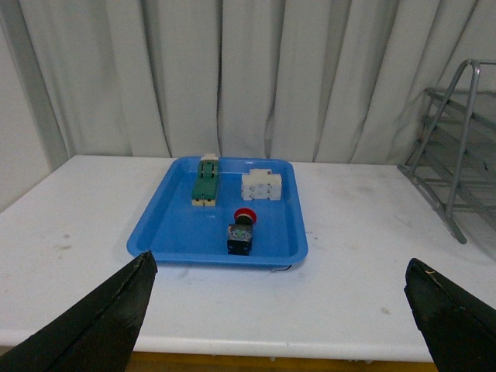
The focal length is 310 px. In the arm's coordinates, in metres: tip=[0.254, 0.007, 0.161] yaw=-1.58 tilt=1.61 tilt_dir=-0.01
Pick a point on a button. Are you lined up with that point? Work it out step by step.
Button: at (241, 231)
Spot straight below the gripper: below the picture
Error right in the picture ≈ -0.014 m
Error up in the picture ≈ 0.305 m
Picture right, in the arm's axes = (cos(yaw), sin(yaw)) = (cos(-1.58), sin(-1.58)) = (-0.009, -1.000)
Picture up, in the arm's axes = (-sin(yaw), cos(yaw)) = (1.000, -0.009)
Move = error right × picture right + error up × picture up = -0.014 × (-0.009, -1.000) + 0.305 × (1.000, -0.009) = (0.305, 0.011) m
Target = tip + move = (0.254, 0.007) + (0.305, 0.011) = (0.559, 0.018) m
Distance to move = √(0.305² + 0.011²) = 0.305 m
Lined up (within 0.02 m)? 0.305 ≥ 0.02, so no
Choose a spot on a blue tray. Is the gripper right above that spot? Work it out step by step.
Blue tray: at (167, 233)
Spot straight below the gripper: below the picture
Error right in the picture ≈ -0.138 m
Error up in the picture ≈ 0.341 m
Picture right, in the arm's axes = (cos(yaw), sin(yaw)) = (cos(-1.58), sin(-1.58)) = (-0.009, -1.000)
Picture up, in the arm's axes = (-sin(yaw), cos(yaw)) = (1.000, -0.009)
Move = error right × picture right + error up × picture up = -0.138 × (-0.009, -1.000) + 0.341 × (1.000, -0.009) = (0.342, 0.135) m
Target = tip + move = (0.254, 0.007) + (0.342, 0.135) = (0.596, 0.142) m
Distance to move = √(0.342² + 0.135²) = 0.368 m
Lined up (within 0.02 m)? 0.368 ≥ 0.02, so no
